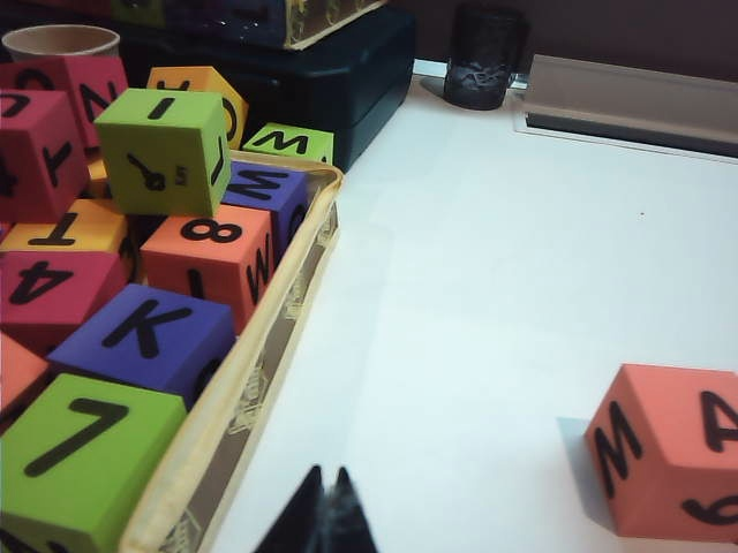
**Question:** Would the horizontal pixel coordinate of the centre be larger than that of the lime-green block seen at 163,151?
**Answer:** yes

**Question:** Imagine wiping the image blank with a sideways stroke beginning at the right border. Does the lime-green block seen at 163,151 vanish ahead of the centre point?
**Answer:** no

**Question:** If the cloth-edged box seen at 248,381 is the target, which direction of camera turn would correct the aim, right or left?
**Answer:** left

